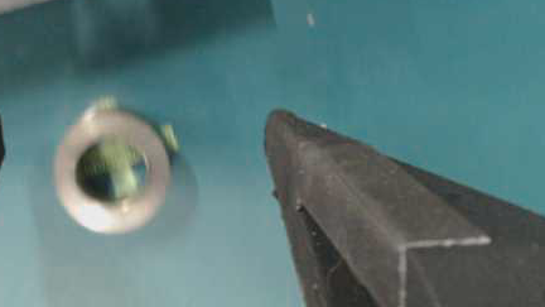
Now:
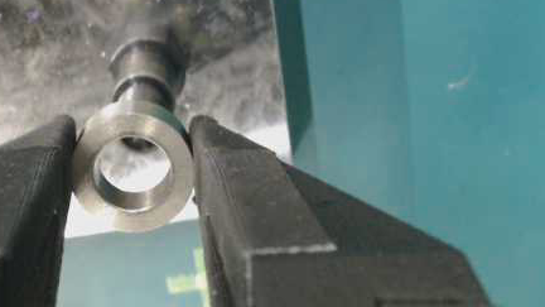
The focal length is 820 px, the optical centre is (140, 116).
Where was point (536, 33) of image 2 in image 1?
out of view
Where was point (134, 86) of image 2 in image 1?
moved
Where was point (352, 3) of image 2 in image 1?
out of view
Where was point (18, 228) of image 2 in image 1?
on the gripper
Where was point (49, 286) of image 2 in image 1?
on the gripper
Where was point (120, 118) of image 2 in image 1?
moved
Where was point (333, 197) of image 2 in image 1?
on the gripper
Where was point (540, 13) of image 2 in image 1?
out of view
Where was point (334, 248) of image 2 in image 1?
on the gripper
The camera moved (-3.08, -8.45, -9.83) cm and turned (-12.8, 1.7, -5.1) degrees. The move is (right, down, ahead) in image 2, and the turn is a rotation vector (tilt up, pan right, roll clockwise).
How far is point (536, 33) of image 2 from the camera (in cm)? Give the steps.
Same point in image 1: out of view, so can't triangulate
Estimated depth ≈ 24.1 cm
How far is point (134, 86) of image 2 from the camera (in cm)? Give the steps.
Same point in image 1: it moved, so can't triangulate
Estimated depth ≈ 18.0 cm
